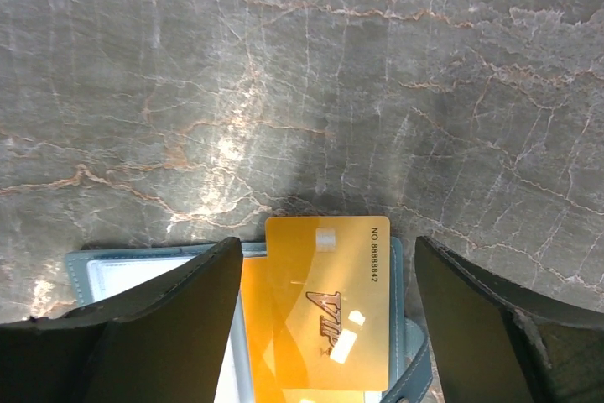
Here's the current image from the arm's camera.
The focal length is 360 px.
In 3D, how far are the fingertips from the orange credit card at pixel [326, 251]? approx. 6 millimetres
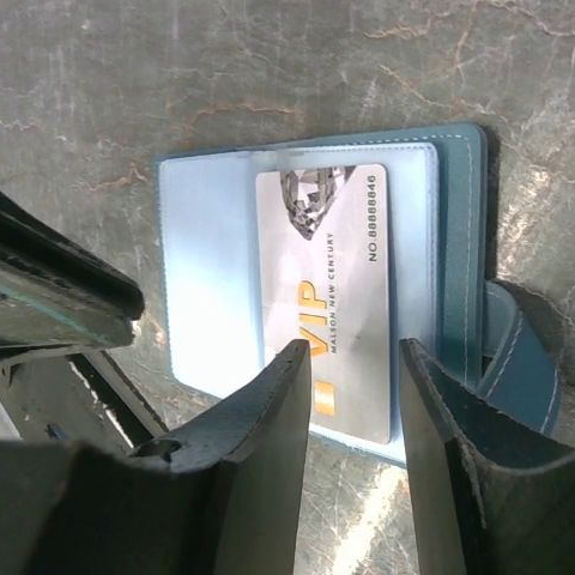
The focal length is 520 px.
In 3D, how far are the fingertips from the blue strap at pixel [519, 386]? approx. 47 millimetres
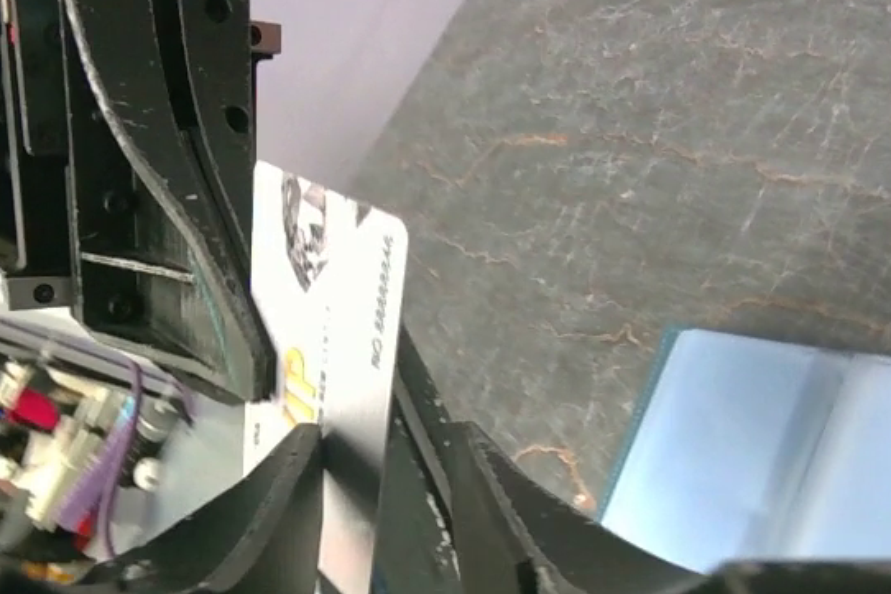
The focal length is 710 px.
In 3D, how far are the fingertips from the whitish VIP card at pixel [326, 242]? approx. 42 millimetres
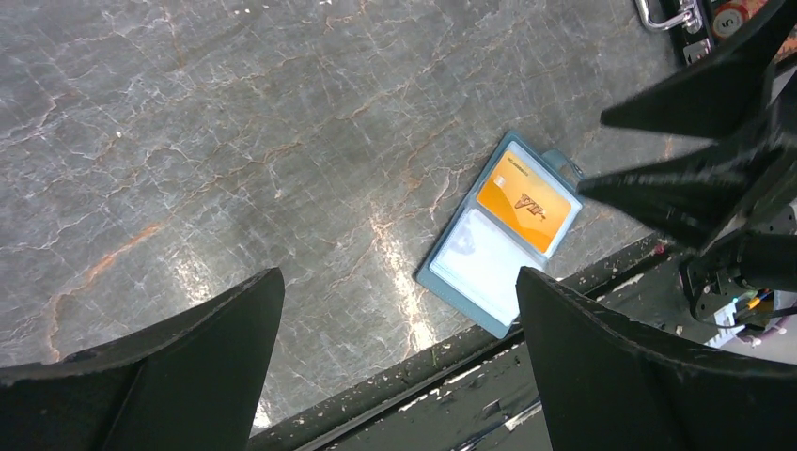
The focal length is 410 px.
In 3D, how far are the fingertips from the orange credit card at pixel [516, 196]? approx. 234 millimetres
